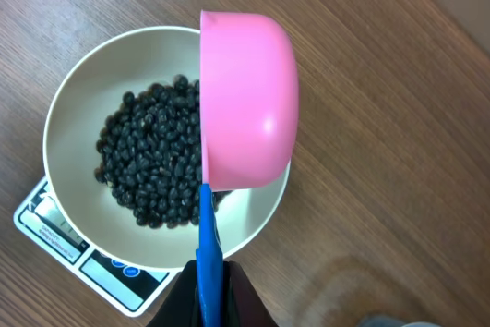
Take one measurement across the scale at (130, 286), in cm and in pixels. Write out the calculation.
Real size: about 15.2 cm
Edges: (23, 201), (156, 297)
Size in pixels = sqrt((156 - 23)^2 + (297 - 201)^2) = 164 px
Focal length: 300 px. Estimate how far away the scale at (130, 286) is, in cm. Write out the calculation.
Depth = focal length * real size / size in pixels = 300 * 15.2 / 164 = 27.8 cm
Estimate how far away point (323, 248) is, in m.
0.320
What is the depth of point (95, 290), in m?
0.295
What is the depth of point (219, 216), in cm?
26.1
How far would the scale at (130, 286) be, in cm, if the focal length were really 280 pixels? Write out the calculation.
Depth = focal length * real size / size in pixels = 280 * 15.2 / 164 = 26.0 cm
